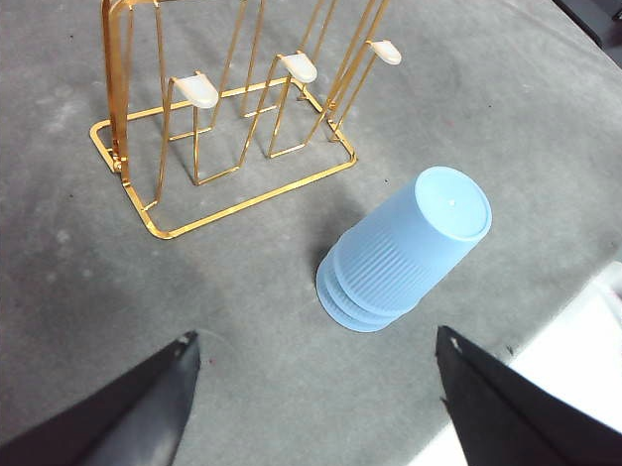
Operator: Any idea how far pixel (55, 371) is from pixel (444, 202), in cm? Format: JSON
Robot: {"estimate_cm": 28.2}
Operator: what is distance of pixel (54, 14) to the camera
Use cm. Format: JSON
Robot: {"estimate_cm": 46.0}
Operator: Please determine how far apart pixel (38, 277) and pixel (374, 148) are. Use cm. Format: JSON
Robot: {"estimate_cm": 34.8}
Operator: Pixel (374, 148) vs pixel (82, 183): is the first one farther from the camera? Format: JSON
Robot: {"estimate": true}
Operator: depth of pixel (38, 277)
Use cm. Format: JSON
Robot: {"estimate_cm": 33.5}
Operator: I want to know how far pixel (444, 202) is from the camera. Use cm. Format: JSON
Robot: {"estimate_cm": 28.3}
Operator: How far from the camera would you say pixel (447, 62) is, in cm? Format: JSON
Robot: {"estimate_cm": 64.0}
